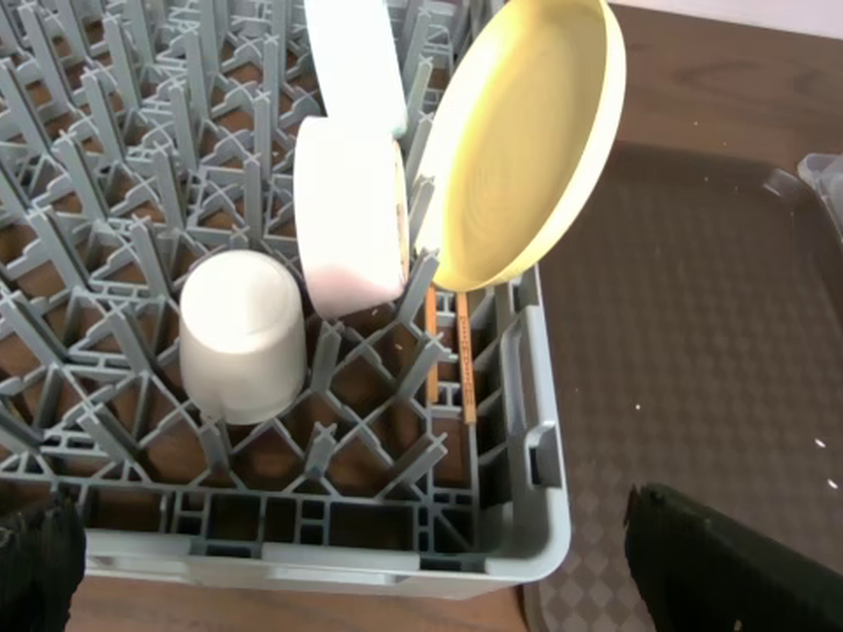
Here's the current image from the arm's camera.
Operator: In gripper-forward terms, how far away is the round yellow plate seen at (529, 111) from the tips? Measure in centimetres. Just the number.
Robot: 29.7
Operator: How far left/right must the TCP travel to sit in line with the round yellow plate? Measure in centimetres.
Robot: 11.1 right
